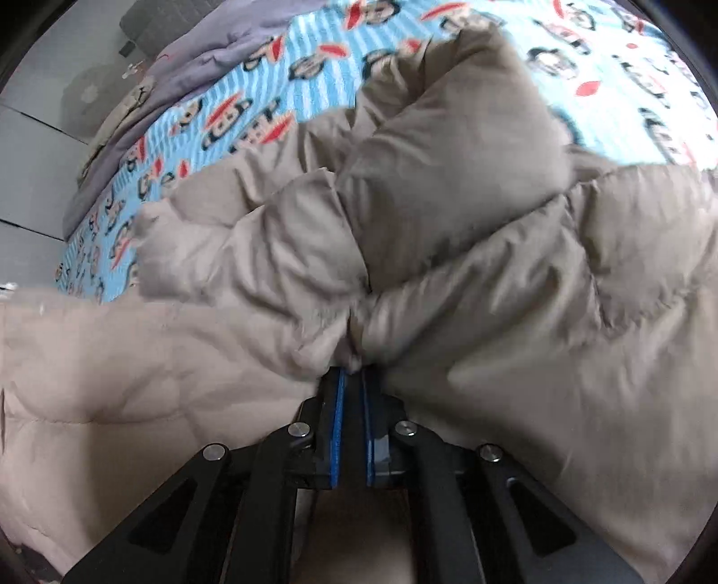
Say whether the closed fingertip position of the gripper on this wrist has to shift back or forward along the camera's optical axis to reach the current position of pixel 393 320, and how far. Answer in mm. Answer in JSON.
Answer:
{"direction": "back", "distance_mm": 29}

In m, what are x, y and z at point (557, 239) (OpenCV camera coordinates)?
(0.077, -0.025, 0.081)

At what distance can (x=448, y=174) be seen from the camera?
0.091m

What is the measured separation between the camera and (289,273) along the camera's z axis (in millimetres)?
115

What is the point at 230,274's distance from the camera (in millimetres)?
126

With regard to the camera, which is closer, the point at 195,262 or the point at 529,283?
the point at 529,283

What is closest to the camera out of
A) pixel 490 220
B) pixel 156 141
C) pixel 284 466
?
pixel 284 466

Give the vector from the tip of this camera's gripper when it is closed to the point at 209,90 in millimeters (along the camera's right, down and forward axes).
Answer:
(-213, -353, 141)

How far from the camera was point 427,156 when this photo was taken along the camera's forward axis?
0.093 metres

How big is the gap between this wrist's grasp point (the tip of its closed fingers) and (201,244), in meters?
0.108

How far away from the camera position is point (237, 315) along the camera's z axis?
122mm

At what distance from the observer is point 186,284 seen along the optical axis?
12.7cm

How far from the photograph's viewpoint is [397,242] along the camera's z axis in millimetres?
99

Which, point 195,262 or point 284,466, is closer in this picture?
point 284,466

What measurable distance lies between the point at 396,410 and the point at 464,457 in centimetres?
2.7

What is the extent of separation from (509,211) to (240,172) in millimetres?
145

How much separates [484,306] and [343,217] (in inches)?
2.50

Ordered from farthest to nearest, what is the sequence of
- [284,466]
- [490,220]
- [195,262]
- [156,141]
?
[156,141], [195,262], [490,220], [284,466]

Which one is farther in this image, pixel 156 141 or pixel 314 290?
pixel 156 141

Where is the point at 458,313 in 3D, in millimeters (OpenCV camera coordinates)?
(36, 3, 91)

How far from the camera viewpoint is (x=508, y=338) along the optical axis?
83 millimetres

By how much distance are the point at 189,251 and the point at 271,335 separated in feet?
0.227

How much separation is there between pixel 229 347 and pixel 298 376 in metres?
0.036

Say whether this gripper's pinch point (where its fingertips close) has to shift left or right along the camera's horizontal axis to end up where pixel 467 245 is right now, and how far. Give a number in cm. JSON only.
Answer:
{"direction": "right", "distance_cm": 4.0}

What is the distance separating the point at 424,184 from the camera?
0.094 metres

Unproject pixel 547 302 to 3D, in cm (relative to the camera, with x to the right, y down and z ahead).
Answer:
(6.7, -0.1, 7.9)

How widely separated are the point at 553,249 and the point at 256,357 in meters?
0.129
